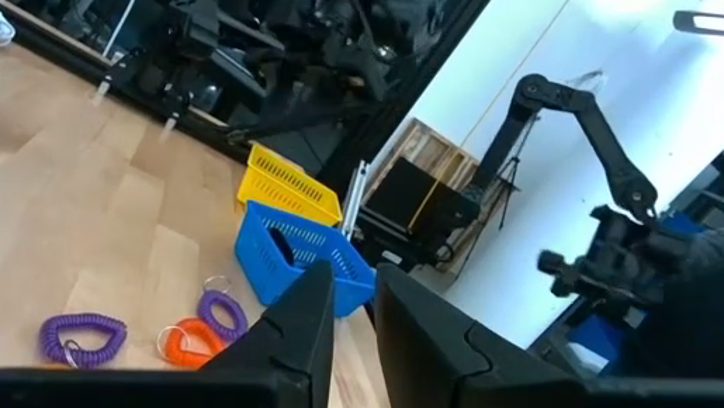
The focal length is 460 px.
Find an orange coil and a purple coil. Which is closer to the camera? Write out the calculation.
Orange coil: at (198, 329), depth: about 35.4 cm
Purple coil: at (83, 321), depth: about 29.1 cm
Compare the depths: 29.1 < 35.4
Answer: purple coil
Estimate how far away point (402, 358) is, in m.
0.082
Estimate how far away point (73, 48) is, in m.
0.681
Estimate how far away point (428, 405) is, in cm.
7.1
